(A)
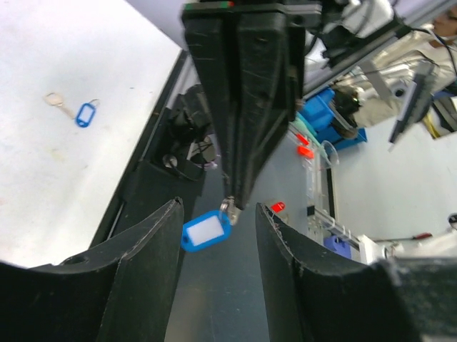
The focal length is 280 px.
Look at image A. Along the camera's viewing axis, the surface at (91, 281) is 5.3 cm out.
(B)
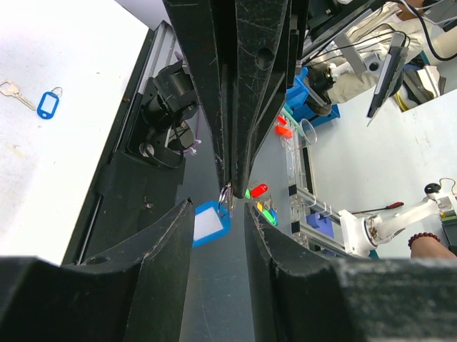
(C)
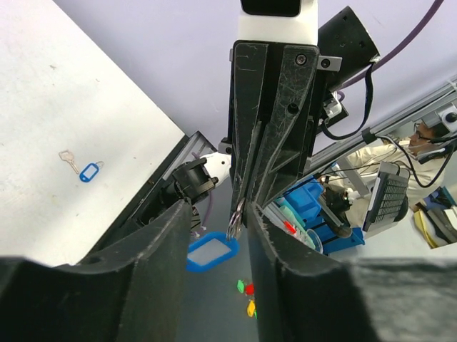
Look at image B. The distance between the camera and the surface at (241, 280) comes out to 57.1 cm.
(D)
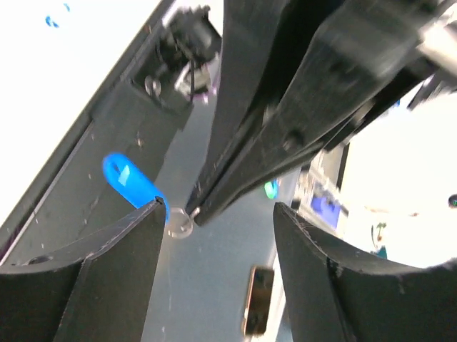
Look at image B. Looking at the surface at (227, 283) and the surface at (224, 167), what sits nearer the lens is the surface at (224, 167).
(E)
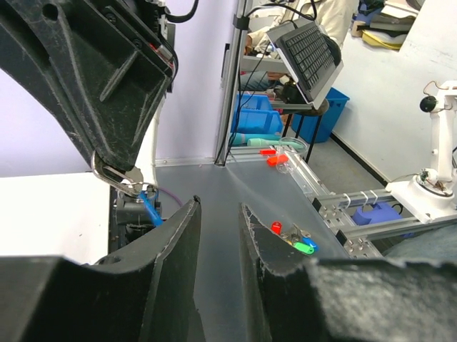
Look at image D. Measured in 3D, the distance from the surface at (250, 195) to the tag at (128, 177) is 51.0 cm.
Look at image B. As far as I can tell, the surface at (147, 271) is 6.7 cm from the camera.
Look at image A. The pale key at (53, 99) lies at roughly 44.2 cm from the camera.
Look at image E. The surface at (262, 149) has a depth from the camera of 96.9 cm.
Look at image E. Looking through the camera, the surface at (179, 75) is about 70.3 cm away.
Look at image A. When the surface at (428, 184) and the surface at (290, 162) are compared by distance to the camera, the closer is the surface at (290, 162).
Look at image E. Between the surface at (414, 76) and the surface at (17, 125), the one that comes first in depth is the surface at (17, 125).
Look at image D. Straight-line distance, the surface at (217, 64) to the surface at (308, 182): 41.1 cm.
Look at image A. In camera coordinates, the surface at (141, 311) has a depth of 8.3 cm.
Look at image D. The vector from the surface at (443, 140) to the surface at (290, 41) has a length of 257.3 cm.
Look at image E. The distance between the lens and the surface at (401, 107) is 216.8 cm.
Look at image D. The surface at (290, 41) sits 8.8 cm from the camera.
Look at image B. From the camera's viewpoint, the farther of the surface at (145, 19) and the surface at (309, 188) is the surface at (309, 188).
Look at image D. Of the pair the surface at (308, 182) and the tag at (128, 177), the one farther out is the surface at (308, 182).
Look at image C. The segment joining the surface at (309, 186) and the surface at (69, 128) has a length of 95.4 cm.
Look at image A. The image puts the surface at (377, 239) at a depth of 221.8 cm.
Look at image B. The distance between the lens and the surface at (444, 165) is 193.8 cm.
